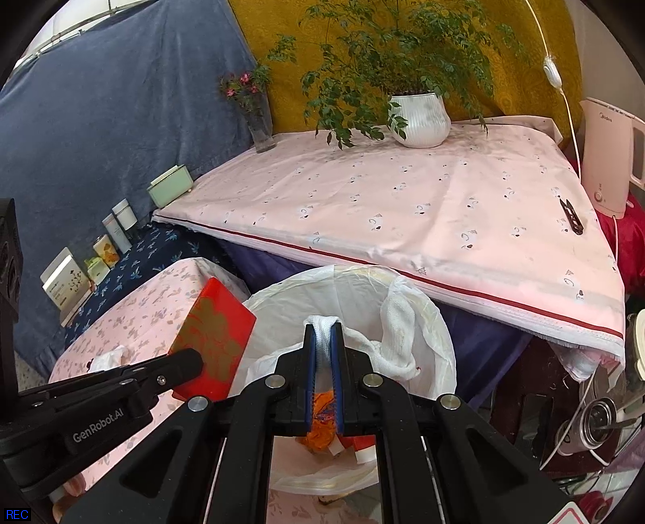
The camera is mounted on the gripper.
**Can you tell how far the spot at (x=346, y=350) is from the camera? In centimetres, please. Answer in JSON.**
{"value_cm": 10.2}

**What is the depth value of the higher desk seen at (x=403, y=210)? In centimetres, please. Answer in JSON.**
{"value_cm": 33.5}

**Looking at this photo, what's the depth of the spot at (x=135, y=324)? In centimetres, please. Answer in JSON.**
{"value_cm": 37.7}

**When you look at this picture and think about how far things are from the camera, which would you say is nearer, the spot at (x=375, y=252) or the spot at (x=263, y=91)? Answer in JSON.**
{"value": "spot at (x=375, y=252)"}

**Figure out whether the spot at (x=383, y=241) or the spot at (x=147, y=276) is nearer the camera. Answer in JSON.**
{"value": "spot at (x=383, y=241)"}

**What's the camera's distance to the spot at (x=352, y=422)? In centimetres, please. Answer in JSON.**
{"value_cm": 6.5}

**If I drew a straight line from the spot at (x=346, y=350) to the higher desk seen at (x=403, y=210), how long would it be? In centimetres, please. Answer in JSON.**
{"value_cm": 28.1}

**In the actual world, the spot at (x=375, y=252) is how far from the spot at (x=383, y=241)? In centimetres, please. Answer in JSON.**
{"value_cm": 1.9}

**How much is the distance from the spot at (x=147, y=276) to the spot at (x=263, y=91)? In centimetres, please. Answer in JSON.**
{"value_cm": 92.1}

